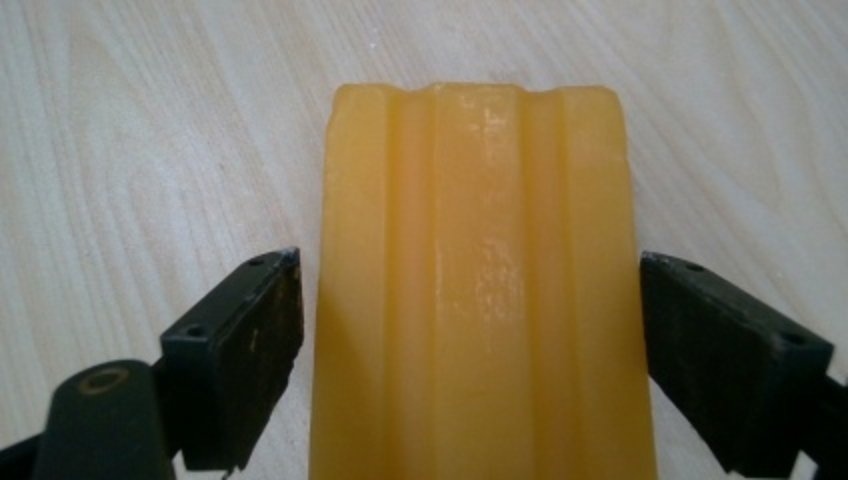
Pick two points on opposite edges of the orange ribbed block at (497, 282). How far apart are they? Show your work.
Physical size: about 6.0 cm
Opposite edges: (321, 282), (637, 282)
Size in the image = 637 - 321 = 316 px
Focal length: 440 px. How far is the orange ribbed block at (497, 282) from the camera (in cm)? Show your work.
Distance = focal length * physical size / size in the image = 440 * 6.0 / 316 = 8.4 cm
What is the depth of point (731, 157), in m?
0.131
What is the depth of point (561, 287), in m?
0.096
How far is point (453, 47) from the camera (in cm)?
13.8
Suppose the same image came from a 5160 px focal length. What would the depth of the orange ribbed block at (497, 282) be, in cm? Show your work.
Distance = focal length * physical size / size in the image = 5160 * 6.0 / 316 = 98.0 cm
